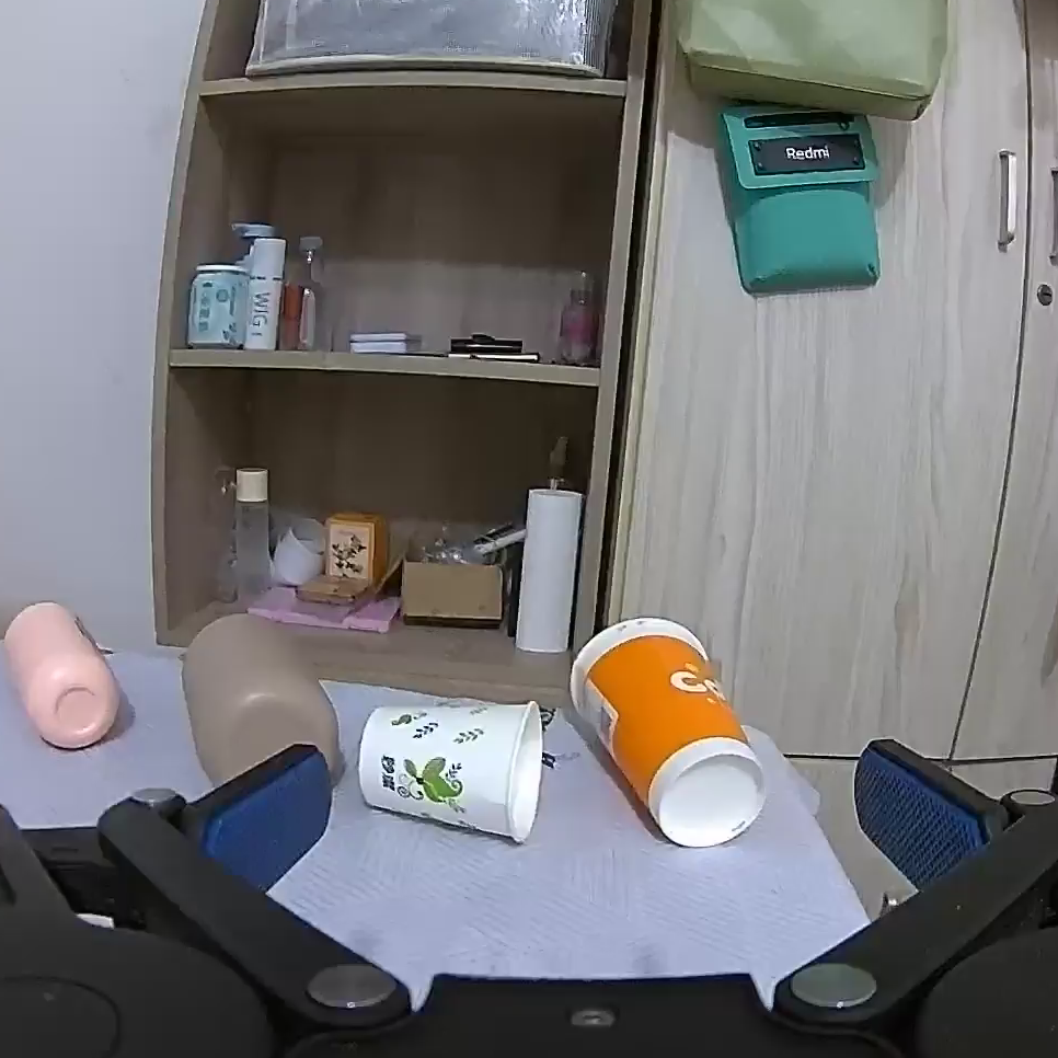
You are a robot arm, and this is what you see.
Q1. Suppose the leaf-print cup at pixel (463, 762) leans over sideways onto the orange cup at pixel (645, 688). Which side of the leaf-print cup at pixel (463, 762) should be propped, right or left, camera's view?
A1. Right.

Q2. Does a tool sliding straight from the leaf-print cup at pixel (463, 762) to the pink cup at pixel (67, 688) move toward the image's right edge?
A2. No.

Q3. Which side of the orange cup at pixel (645, 688), right or left, should a spoon go if it must sit between the orange cup at pixel (645, 688) and the pink cup at pixel (67, 688) in the picture?
A3. Left.

